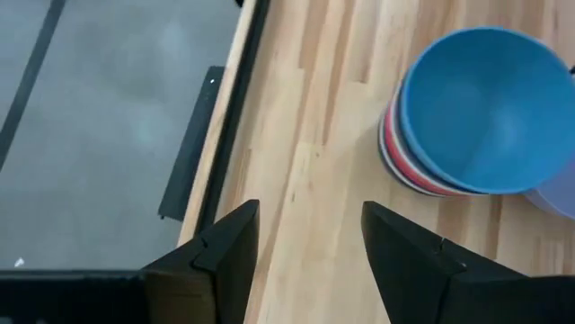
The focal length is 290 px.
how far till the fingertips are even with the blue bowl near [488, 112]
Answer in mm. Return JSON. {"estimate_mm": 214}
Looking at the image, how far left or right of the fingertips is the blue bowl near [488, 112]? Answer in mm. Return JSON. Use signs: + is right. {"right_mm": 202}
